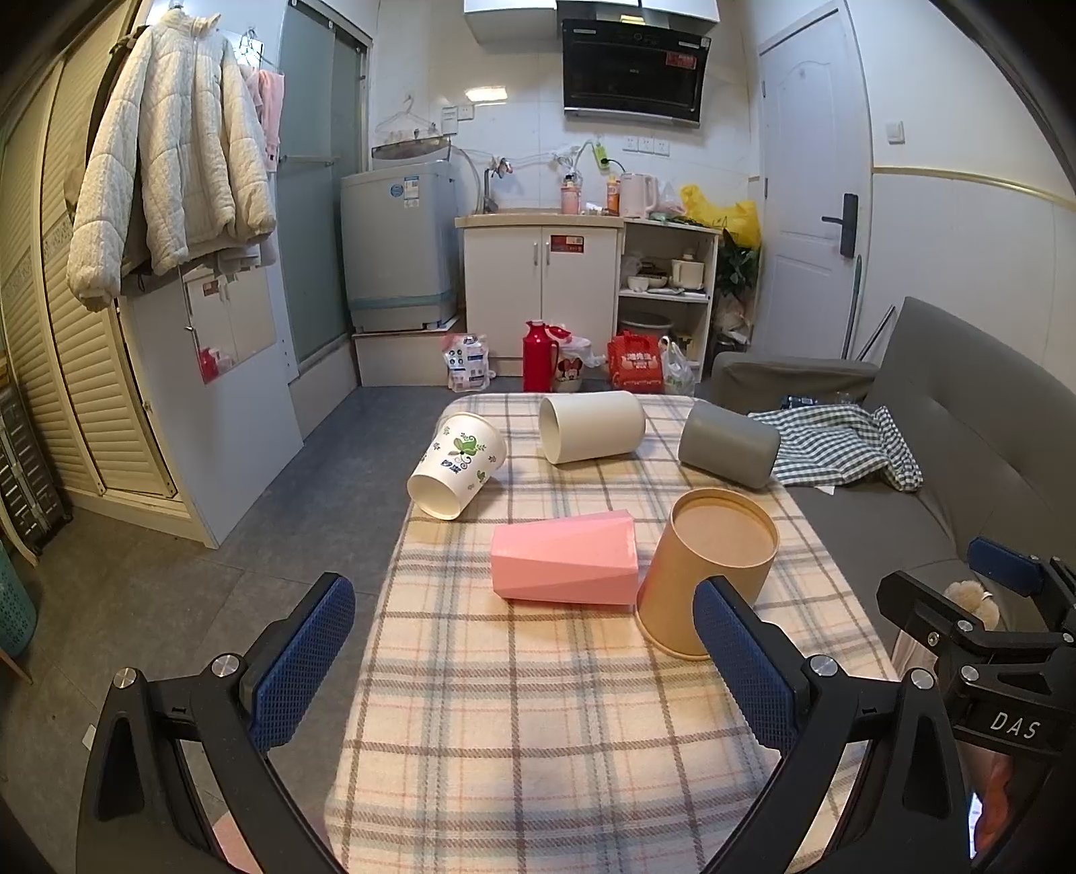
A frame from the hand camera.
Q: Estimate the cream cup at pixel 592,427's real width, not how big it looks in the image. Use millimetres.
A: 69 mm
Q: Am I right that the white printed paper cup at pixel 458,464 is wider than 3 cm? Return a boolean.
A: True
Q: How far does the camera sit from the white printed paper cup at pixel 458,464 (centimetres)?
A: 35.2 cm
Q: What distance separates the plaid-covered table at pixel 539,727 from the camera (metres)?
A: 0.209 m
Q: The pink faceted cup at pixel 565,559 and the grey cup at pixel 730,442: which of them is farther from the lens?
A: The grey cup
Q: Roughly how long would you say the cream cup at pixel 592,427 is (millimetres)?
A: 118 mm
